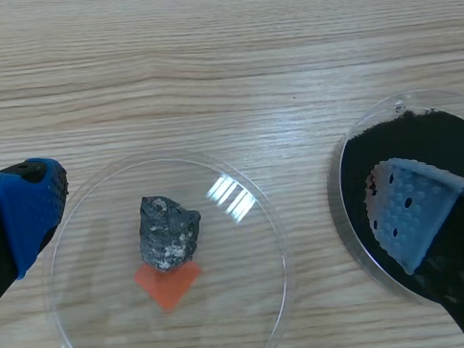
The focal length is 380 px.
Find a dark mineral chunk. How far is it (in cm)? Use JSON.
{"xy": [168, 226], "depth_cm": 14.1}
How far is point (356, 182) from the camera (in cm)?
15.9
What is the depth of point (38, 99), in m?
0.17
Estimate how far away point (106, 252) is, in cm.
15.1
